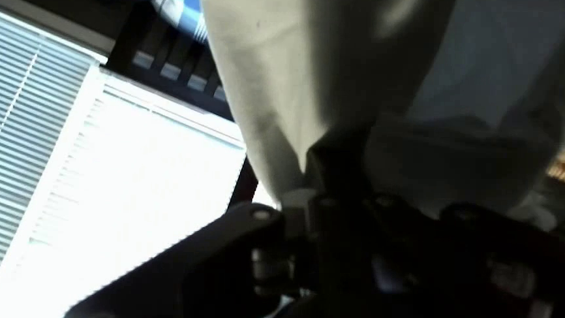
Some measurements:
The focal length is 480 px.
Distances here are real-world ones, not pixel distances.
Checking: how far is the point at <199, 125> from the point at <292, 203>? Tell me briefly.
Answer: 1.57 m
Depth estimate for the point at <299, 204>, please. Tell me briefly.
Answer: About 0.14 m.
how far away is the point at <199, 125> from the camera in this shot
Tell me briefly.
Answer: Roughly 1.67 m.
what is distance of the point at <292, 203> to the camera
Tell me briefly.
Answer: It's about 0.14 m away.
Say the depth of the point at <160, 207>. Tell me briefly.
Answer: 1.57 m from the camera.
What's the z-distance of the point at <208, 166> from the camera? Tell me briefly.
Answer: Looks like 1.65 m.
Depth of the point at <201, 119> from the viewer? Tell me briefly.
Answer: Somewhere near 1.66 m.
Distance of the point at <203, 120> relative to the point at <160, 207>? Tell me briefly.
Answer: Best guess: 0.34 m.
